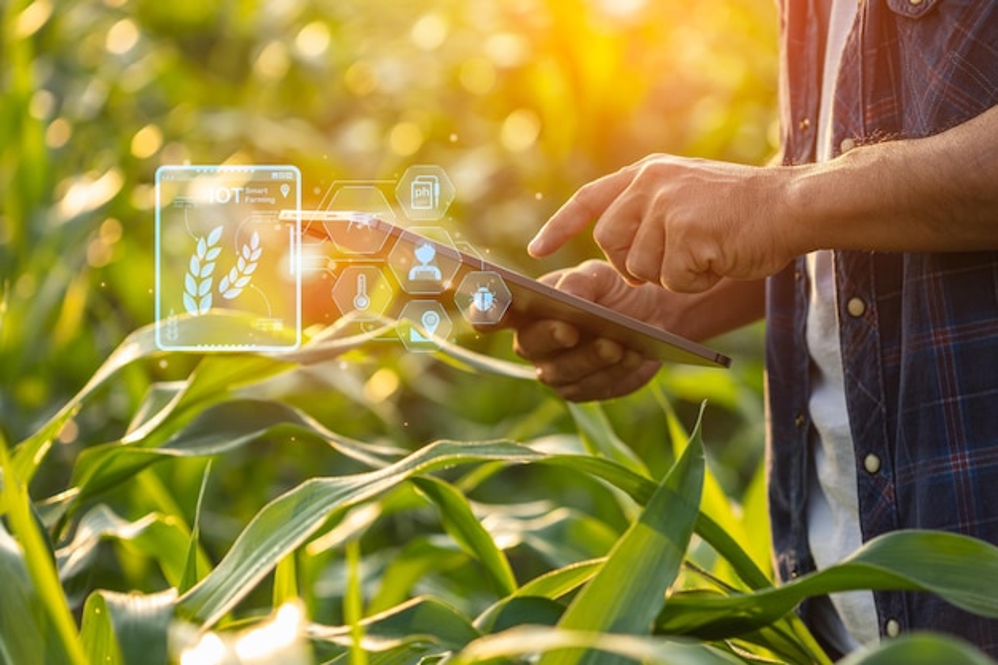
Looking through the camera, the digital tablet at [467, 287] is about 110 cm away.
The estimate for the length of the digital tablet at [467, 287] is 24 cm.
